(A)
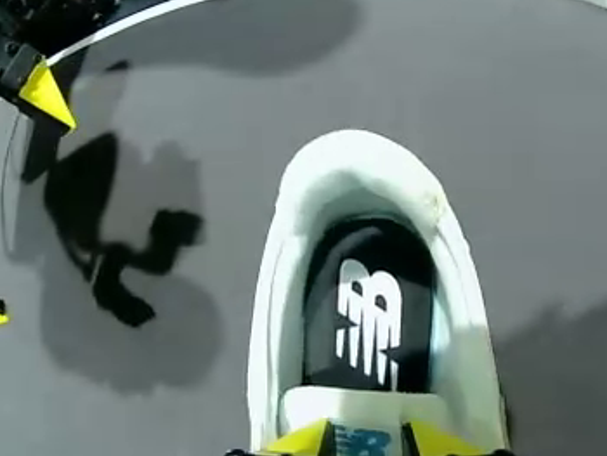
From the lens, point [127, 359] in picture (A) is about 240 mm away.
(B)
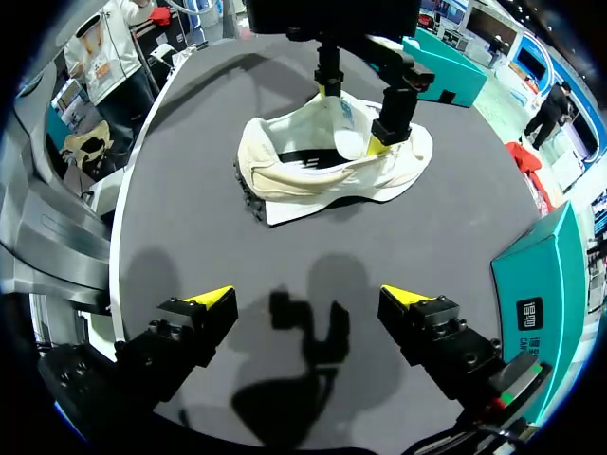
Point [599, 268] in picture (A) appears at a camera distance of 165 mm.
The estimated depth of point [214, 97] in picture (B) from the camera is 370 mm.
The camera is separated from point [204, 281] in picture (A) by 237 mm.
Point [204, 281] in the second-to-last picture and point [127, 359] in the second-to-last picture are 89 mm apart.
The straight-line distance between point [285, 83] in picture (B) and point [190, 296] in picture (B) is 450 mm.
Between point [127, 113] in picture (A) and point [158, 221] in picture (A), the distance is 142 mm.
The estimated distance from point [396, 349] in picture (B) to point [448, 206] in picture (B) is 226 mm.
